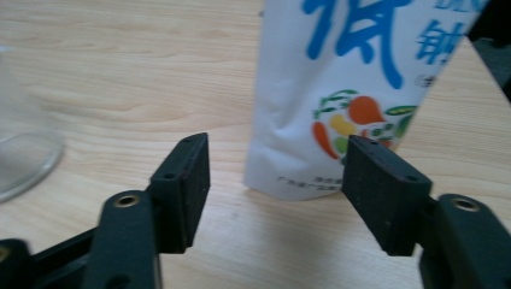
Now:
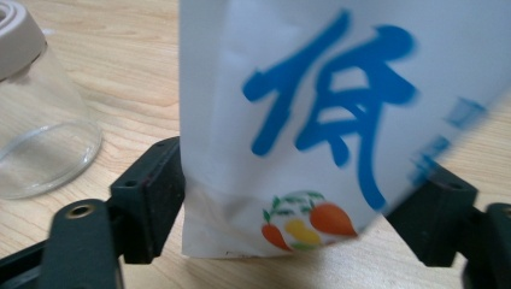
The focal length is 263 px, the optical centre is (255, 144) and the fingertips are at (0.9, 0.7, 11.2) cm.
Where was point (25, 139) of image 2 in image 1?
out of view
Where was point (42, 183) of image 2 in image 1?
[4, 191]
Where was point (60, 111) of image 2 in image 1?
[18, 123]
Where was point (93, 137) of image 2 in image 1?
[53, 145]
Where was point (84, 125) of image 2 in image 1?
[44, 134]
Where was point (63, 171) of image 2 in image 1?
[23, 178]
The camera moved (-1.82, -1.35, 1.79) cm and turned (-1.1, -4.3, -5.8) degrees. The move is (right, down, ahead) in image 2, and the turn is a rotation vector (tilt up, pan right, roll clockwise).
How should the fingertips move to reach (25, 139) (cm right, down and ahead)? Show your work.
Same point in image 1: out of view, so can't triangulate
Depth ≈ 14.4 cm
Right of the camera = (x - centre x) · depth / focal length = (25 - 255) · 14.4 / 263 = -12.6 cm
Down from the camera = (y - centre y) · depth / focal length = (139 - 144) · 14.4 / 263 = -0.3 cm
Offset = (right, down, depth) - fingertips = (-12.6, -0.3, 14.4) - (0.9, 0.7, 11.2) = (-13.5, -1.0, 3.2) cm
Between the fingers? no
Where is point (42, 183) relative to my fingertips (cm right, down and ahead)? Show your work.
Same point in image 1: (4, 191)
Lens distortion: small
With the camera's turn undone = (4, 191) rotated by (1.1, 4.3, 5.8) degrees = (37, 160)
Parallax in y = 160 - 183 = -23 px
Pixels from centre = 160 - 144 = 16 px
Depth = (focal length · move down - pixels from centre · move ahead) / parallax = (263 · (-1.35) - 16 · 1.79) / (-23) = (-355.05 - 28.64) / (-23) = -383.69 / (-23) = 16.7 cm
Right of the camera = (x - centre x) · depth / focal length = (42 - 255) · 16.7 / 263 = -13.5 cm
Down from the camera = (y - centre y) · depth / focal length = (183 - 144) · 16.7 / 263 = 2.5 cm
Offset = (right, down, depth) - fingertips = (-13.5, 2.5, 16.7) - (0.9, 0.7, 11.2) = (-14.4, 1.8, 5.5) cm
Between the fingers? no
